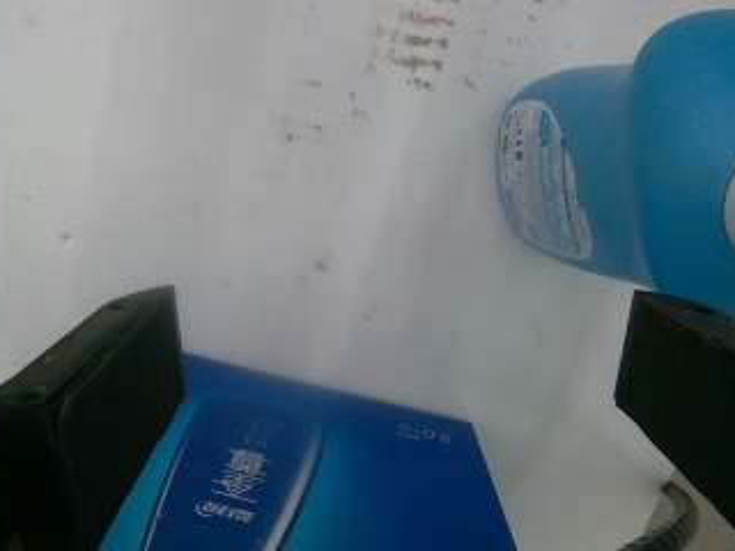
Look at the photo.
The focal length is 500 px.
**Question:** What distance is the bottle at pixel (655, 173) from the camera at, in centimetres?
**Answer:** 13.2 centimetres or so.

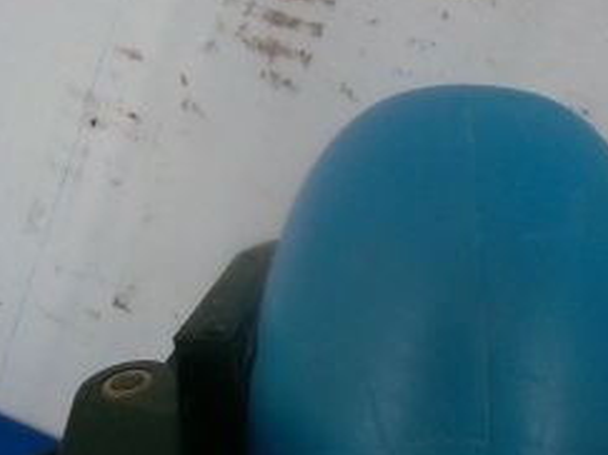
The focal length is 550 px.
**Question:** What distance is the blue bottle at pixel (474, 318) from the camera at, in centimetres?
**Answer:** 6.6 centimetres or so.

